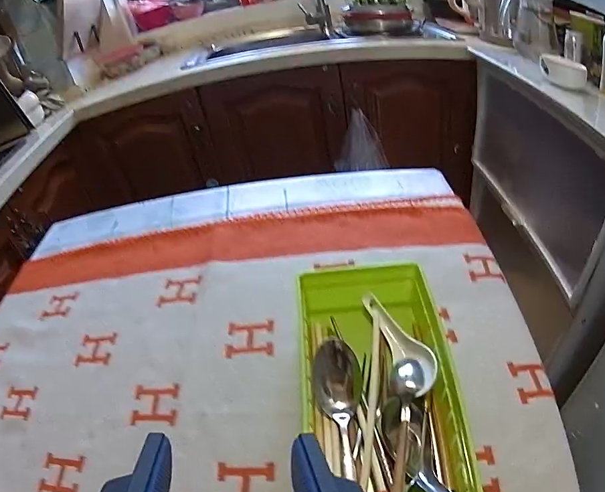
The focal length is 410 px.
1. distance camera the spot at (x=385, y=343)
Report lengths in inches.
About 14.0 inches.
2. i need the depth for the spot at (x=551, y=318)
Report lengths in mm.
About 755 millimetres.
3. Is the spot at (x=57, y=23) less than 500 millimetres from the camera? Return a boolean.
False
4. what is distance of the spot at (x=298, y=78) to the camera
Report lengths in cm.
About 100.1 centimetres.
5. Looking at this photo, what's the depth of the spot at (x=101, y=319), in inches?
About 16.9 inches.
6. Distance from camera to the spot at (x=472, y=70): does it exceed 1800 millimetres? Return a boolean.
False
